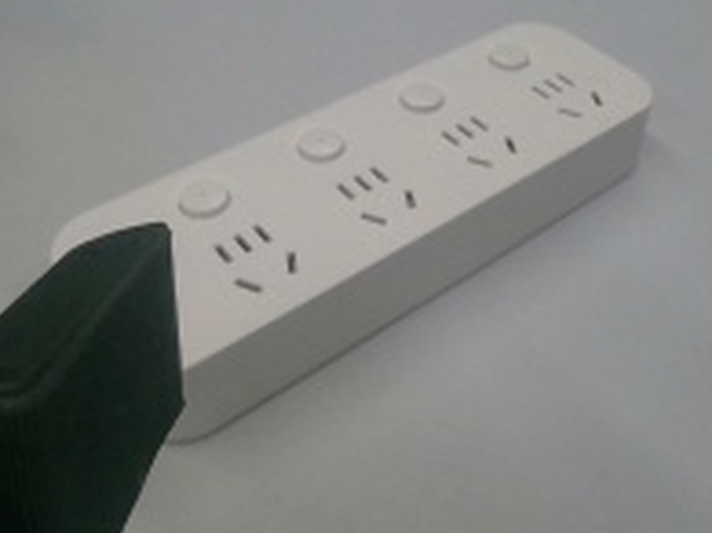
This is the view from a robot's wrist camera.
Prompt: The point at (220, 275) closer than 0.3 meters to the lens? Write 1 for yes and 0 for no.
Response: 1

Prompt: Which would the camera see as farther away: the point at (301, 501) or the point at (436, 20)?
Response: The point at (436, 20).

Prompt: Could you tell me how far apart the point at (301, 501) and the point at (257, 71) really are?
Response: 0.192 meters.

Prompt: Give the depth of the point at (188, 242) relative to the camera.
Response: 0.219 meters.

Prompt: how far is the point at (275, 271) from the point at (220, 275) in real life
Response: 0.014 meters.

